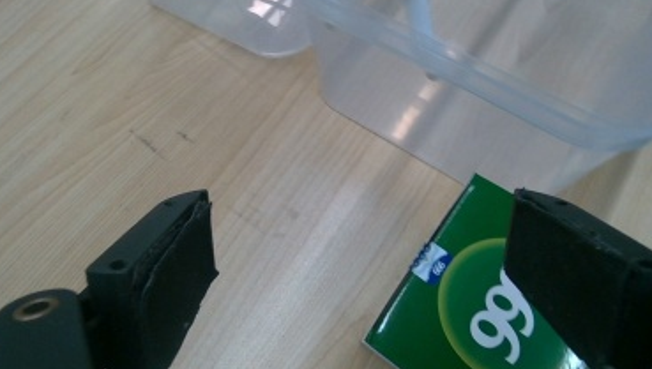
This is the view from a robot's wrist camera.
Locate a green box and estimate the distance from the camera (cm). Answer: (x=465, y=313), 15 cm
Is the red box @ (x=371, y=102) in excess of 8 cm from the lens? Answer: I don't see the red box anywhere in the frame.
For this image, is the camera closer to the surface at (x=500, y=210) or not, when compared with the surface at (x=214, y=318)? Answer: yes
